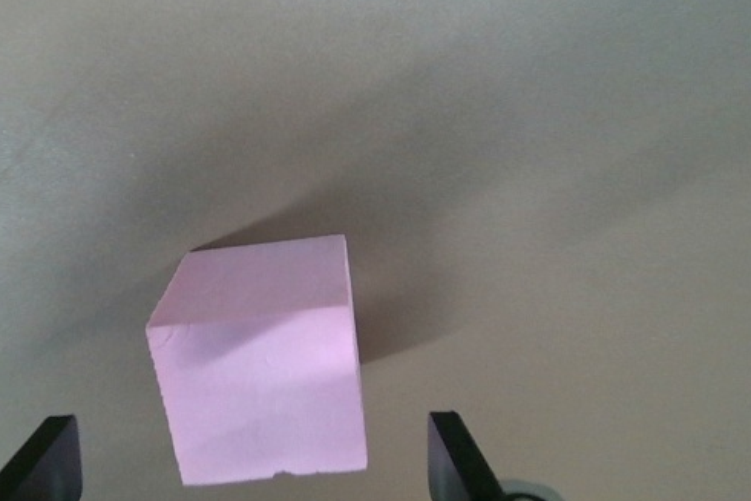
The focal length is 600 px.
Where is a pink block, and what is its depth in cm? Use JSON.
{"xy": [252, 327], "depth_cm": 18.2}
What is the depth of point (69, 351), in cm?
25.2
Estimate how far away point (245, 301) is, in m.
0.190
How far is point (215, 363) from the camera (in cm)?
18.6
